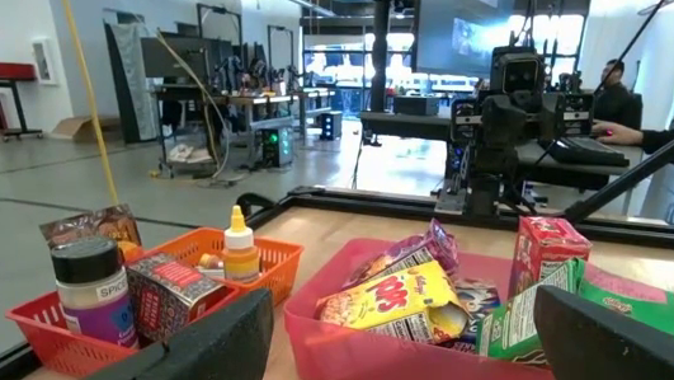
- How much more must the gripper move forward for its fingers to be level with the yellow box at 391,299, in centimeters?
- 20.0 centimeters
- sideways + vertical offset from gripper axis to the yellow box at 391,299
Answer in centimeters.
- right 1.2 centimeters; down 11.3 centimeters
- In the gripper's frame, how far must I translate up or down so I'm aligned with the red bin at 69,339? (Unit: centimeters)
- down 12.9 centimeters
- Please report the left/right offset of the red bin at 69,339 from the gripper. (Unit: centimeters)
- left 23.5 centimeters
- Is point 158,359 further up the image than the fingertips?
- no
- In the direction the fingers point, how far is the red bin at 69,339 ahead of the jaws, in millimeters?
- 165 millimeters
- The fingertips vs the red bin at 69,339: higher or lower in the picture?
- higher
